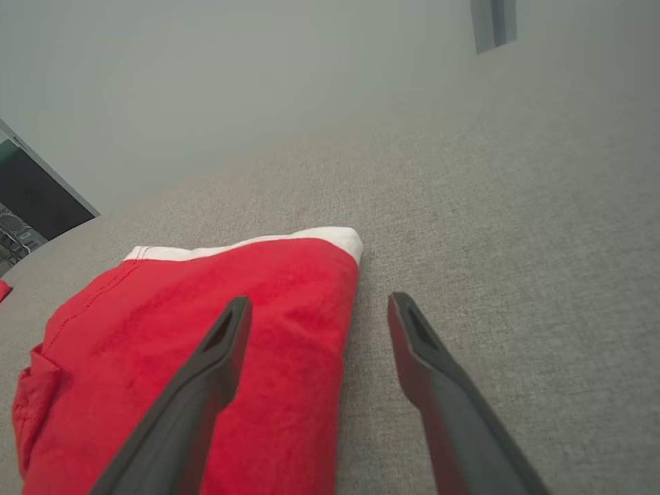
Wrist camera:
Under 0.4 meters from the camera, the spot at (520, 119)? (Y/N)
Y.
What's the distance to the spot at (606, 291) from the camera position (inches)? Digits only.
5.2
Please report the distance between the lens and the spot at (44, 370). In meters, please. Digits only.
0.141
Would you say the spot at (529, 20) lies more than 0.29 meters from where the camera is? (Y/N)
Y.
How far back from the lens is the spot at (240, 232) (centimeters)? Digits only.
26.5
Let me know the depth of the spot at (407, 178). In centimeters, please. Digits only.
22.9
